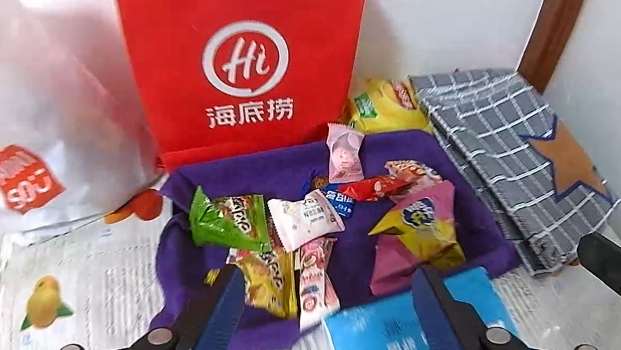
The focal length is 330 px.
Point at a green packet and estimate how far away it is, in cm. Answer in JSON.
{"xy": [234, 221], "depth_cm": 30.1}
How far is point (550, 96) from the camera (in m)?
0.58
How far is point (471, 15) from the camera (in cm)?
46.8
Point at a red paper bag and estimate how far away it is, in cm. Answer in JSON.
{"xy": [243, 29], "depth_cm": 27.2}
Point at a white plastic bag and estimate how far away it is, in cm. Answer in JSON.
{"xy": [55, 126], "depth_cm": 22.2}
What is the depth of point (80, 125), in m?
0.25
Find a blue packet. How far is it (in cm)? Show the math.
Position in the image: (341, 204)
Edge pixels: (307, 181), (353, 208)
Apparent size = √((353 - 307)² + (208 - 181)²) = 53 px
Physical size ≈ 6.4 cm
Depth = focal length × physical size / apparent size = 330 × 6.4 / 53 = 39.8 cm
